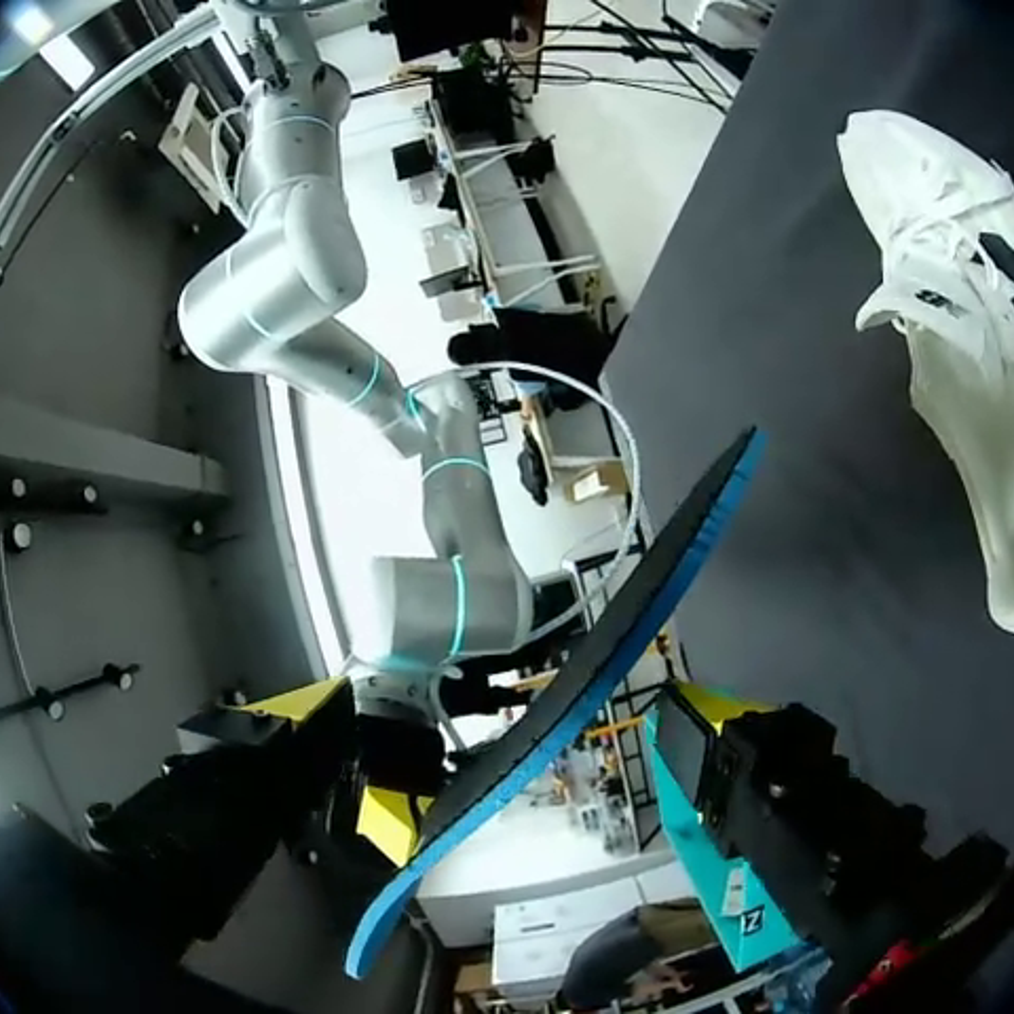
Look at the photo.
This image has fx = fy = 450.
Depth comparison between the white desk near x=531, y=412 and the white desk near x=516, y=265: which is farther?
the white desk near x=516, y=265
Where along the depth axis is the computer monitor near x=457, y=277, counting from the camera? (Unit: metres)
~2.900 m
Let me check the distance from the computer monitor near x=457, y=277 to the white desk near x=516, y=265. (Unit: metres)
~0.757 m
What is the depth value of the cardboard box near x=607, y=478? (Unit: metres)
~2.645 m
